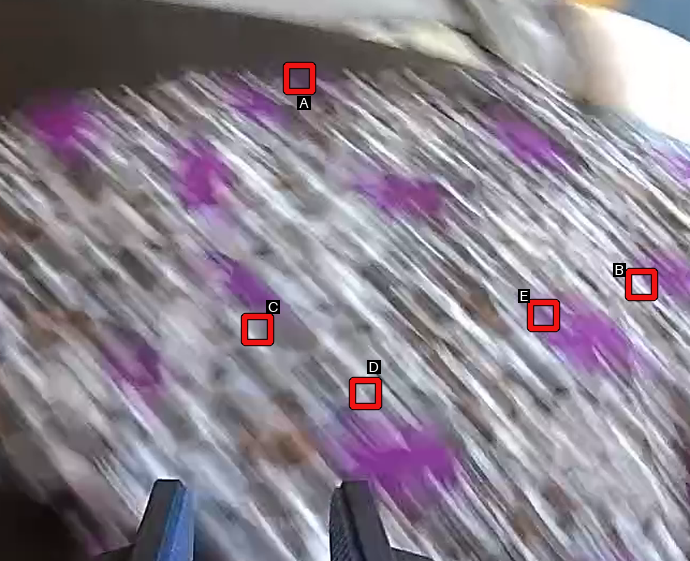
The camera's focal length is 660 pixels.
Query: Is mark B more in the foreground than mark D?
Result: No
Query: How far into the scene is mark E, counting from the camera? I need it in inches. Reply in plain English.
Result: About 10.0 inches from the camera.
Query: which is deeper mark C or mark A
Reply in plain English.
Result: Looks like mark A.
